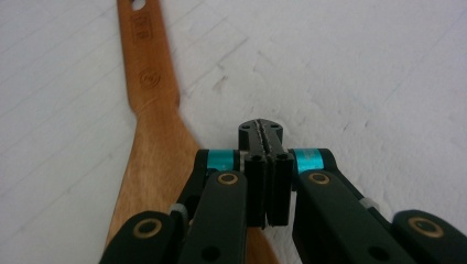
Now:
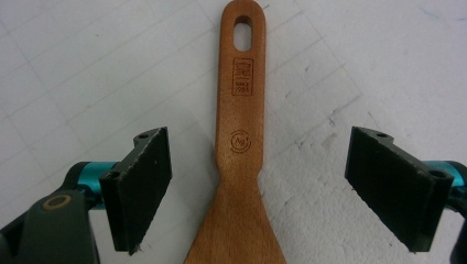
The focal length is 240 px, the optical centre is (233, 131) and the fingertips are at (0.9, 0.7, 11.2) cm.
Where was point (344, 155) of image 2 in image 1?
[238, 95]
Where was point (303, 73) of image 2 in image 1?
[187, 31]
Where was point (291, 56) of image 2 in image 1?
[174, 20]
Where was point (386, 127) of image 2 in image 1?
[279, 61]
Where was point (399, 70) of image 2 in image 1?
[283, 12]
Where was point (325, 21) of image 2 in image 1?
out of view
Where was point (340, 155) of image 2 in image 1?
[235, 96]
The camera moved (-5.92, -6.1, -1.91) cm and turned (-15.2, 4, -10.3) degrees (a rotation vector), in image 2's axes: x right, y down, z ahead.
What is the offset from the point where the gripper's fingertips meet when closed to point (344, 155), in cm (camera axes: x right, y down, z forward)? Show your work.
Same point in image 1: (238, 95)
Lens distortion: small
With the camera's turn undone = (238, 95) rotated by (15.2, -4, 10.3) degrees = (234, 26)
Disparity in y = 26 - 155 = -129 px
Pixels from centre = 26 - 131 = -105 px
Depth = (focal length * move down - pixels from centre * move ahead) / disparity = (240 * (-6.1) - (-105) * (-1.91)) / (-129) = (-1464 - 200.55) / (-129) = -1664.55 / (-129) = 12.9 cm
Right of the camera = (x - centre x) * depth / focal length = (344 - 233) * 12.9 / 240 = 6.0 cm
Down from the camera = (y - centre y) * depth / focal length = (155 - 131) * 12.9 / 240 = 1.3 cm
Offset = (right, down, depth) - fingertips = (6.0, 1.3, 12.9) - (0.9, 0.7, 11.2) = (5.1, 0.6, 1.7) cm
Between the fingers? no
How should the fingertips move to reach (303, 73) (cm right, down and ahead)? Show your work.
Same point in image 1: (187, 31)
Lens distortion: small
With the camera's turn undone = (187, 31) rotated by (15.2, -4, 10.3) degrees = (188, -68)
Disparity in y = -68 - 73 = -141 px
Pixels from centre = -68 - 131 = -199 px
Depth = (focal length * move down - pixels from centre * move ahead) / disparity = (240 * (-6.1) - (-199) * (-1.91)) / (-141) = (-1464 - 380.09) / (-141) = -1844.09 / (-141) = 13.1 cm
Right of the camera = (x - centre x) * depth / focal length = (303 - 233) * 13.1 / 240 = 3.8 cm
Down from the camera = (y - centre y) * depth / focal length = (73 - 131) * 13.1 / 240 = -3.2 cm
Offset = (right, down, depth) - fingertips = (3.8, -3.2, 13.1) - (0.9, 0.7, 11.2) = (2.9, -3.9, 1.9) cm
Between the fingers? no
